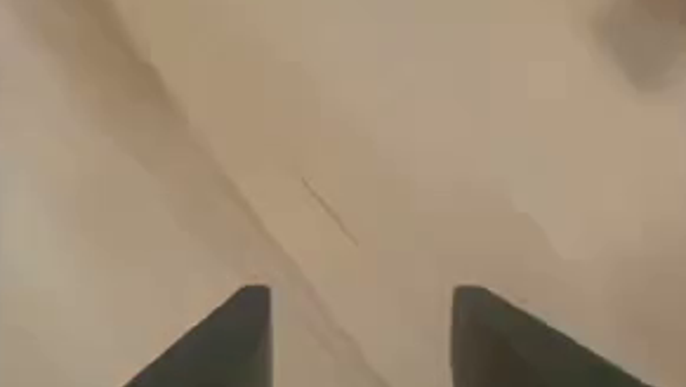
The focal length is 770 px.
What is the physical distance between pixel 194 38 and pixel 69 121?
0.044m

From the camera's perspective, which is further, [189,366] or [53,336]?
[53,336]

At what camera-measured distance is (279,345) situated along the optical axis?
17.7 cm

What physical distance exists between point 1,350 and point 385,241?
9.9cm

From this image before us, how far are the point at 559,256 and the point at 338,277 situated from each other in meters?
0.051

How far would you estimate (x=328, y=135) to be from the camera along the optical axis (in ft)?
0.667

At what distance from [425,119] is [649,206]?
5.8cm

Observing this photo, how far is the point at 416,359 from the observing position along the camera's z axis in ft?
0.564

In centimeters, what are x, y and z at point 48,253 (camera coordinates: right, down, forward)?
(-7.8, 1.6, 19.7)

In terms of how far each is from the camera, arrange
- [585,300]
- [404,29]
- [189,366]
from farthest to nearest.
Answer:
[404,29] → [585,300] → [189,366]

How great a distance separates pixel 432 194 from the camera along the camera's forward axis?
0.191 m

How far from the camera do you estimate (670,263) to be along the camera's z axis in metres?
0.175

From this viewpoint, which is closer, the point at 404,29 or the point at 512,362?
the point at 512,362

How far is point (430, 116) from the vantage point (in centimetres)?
20.2

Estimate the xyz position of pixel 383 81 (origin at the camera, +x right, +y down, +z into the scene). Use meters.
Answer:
(0.010, -0.030, 0.210)

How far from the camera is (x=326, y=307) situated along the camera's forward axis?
18.0cm

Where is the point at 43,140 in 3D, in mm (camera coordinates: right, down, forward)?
(-86, -15, 215)

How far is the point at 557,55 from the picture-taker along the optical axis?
206 mm

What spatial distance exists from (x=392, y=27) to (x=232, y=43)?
0.047m

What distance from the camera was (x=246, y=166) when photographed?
0.202 metres

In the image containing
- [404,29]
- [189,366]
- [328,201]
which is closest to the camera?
[189,366]

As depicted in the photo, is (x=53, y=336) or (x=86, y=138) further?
(x=86, y=138)

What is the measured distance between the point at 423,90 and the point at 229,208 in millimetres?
60
